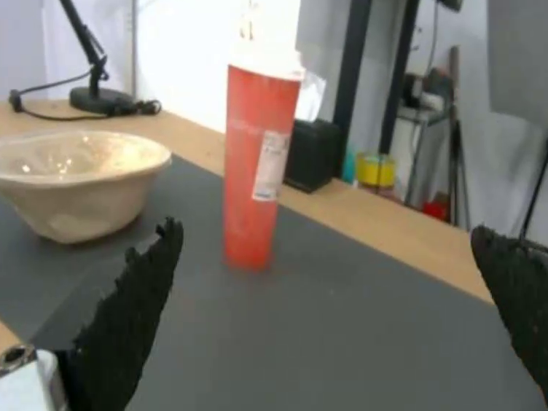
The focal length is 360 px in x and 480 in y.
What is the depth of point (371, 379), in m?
0.319
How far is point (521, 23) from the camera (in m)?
1.416
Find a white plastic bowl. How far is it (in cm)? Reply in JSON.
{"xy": [77, 184], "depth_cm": 33.4}
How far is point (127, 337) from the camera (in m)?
0.088
